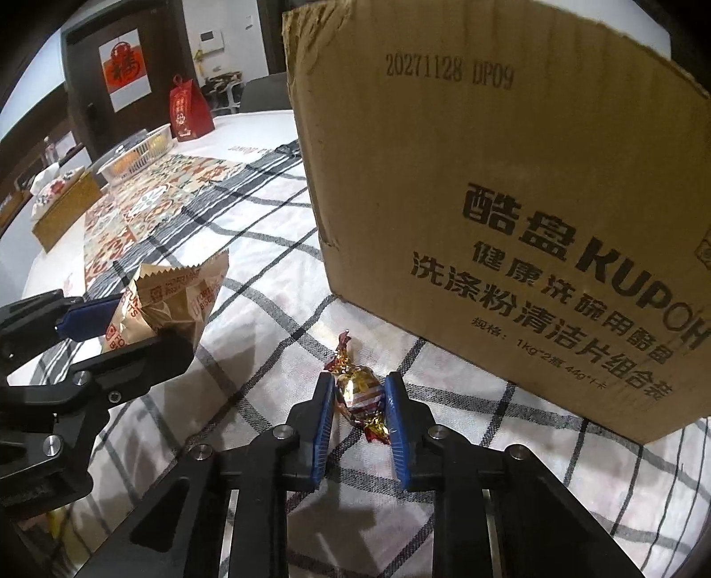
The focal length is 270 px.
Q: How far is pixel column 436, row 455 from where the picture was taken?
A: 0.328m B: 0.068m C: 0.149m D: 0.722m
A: B
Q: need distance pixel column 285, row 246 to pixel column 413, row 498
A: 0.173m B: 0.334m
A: A
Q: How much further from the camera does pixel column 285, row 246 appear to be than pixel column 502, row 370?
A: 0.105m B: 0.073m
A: B
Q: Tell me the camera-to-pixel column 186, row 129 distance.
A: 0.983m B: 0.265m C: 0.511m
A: C
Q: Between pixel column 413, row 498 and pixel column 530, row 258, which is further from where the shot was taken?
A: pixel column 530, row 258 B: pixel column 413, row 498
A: B
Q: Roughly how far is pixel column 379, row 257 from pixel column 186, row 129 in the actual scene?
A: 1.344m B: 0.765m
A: B
